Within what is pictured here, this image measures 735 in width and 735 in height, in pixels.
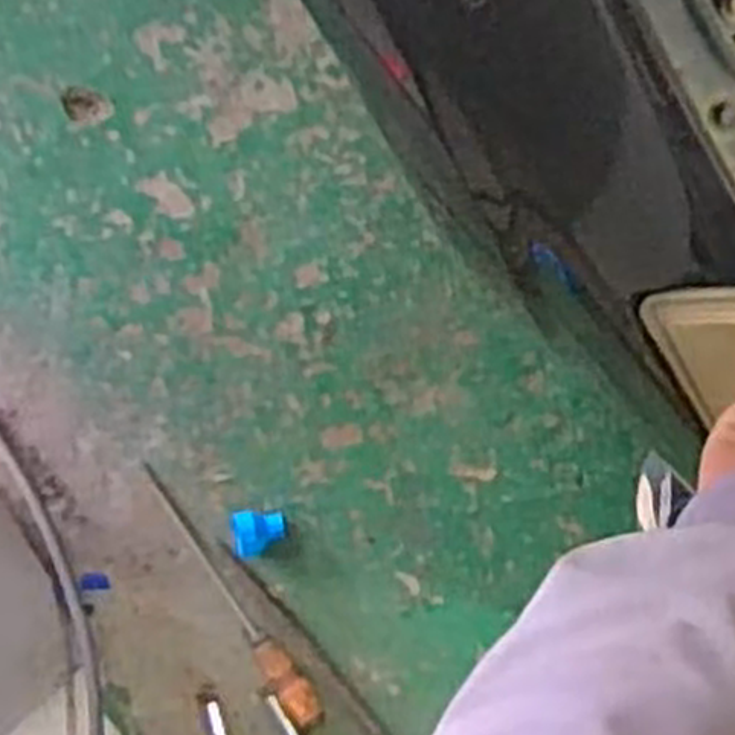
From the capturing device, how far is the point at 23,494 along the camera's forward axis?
1.357 m

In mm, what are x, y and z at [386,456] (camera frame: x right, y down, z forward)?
(22, 99, 1338)

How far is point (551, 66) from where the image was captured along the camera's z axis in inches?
27.55

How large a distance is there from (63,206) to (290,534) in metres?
0.440

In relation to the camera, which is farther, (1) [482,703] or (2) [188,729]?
(2) [188,729]

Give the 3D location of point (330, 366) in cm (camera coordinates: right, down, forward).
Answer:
(-4.0, -0.1, 133.6)

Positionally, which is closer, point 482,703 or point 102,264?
point 482,703

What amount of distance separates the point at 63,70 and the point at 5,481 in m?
0.457

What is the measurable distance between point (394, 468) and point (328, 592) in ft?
0.518

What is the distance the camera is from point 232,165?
1.322 metres

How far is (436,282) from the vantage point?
1.296 meters

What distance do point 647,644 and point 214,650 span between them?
1.029m

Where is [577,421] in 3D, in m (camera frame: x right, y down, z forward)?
(0.229, 0.059, 1.300)

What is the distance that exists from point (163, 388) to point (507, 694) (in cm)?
99.8

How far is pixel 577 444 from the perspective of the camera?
51.20 inches

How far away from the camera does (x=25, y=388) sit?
4.505ft

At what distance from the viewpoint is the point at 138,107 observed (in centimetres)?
133.9

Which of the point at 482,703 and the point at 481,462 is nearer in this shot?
the point at 482,703

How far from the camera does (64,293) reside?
135.6cm

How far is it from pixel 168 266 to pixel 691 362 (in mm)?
847

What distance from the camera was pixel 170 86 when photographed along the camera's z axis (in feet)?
4.365
